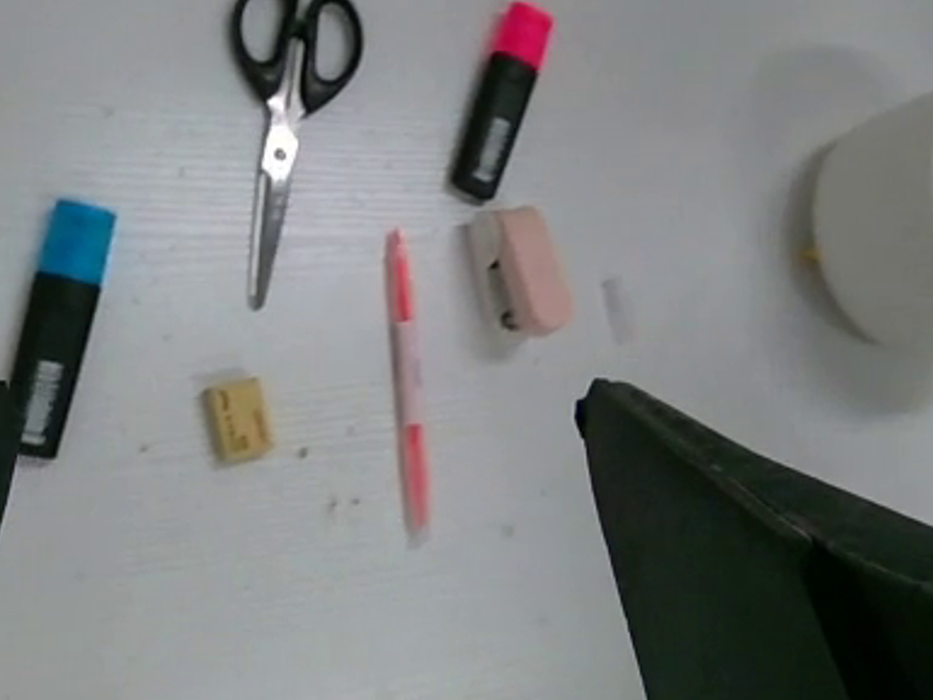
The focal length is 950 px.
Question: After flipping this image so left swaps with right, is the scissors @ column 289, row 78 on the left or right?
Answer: Right.

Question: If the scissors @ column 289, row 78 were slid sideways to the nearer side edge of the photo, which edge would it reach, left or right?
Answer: Left.

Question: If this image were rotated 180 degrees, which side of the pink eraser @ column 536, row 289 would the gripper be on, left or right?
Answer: Right.

